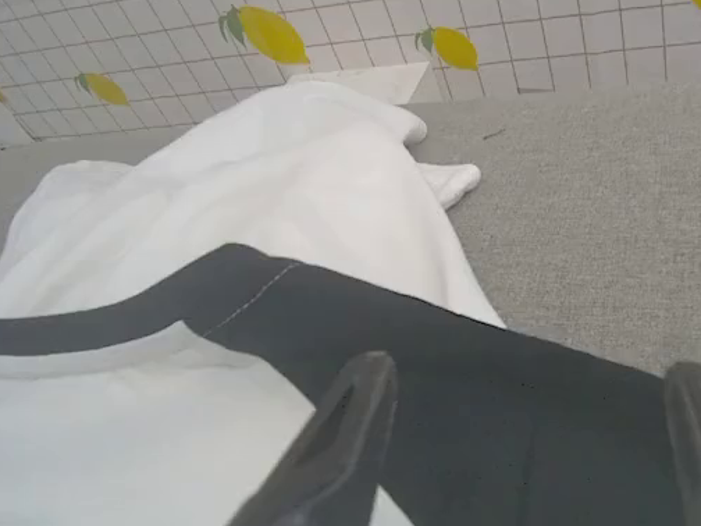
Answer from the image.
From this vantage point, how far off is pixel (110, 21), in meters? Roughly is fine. about 1.06 meters
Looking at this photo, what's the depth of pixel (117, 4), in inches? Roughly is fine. about 41 inches
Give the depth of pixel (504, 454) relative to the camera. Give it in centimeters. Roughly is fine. about 20 centimeters
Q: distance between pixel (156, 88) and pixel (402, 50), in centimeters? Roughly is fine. about 41 centimeters
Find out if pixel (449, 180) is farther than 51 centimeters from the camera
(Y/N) N
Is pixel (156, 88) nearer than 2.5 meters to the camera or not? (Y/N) Y
